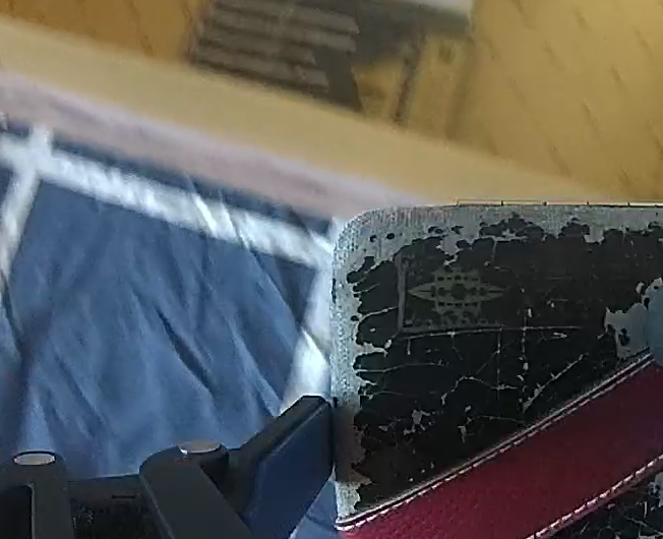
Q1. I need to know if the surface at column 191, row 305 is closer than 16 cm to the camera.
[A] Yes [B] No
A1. B

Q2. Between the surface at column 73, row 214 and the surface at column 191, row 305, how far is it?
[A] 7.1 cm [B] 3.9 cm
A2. A

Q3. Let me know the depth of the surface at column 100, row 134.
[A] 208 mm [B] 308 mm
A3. B

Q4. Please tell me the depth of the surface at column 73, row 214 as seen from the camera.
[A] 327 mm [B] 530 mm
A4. A

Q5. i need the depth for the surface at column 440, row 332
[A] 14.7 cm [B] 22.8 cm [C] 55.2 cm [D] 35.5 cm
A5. A

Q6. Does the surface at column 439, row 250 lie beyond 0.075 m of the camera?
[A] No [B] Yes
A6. B

